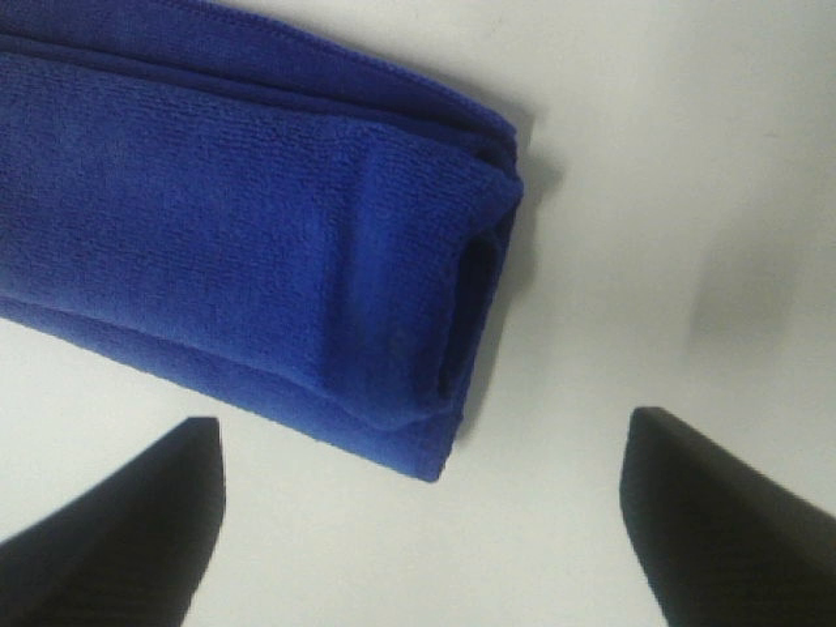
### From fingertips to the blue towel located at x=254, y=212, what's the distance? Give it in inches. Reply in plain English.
The blue towel located at x=254, y=212 is 3 inches away.

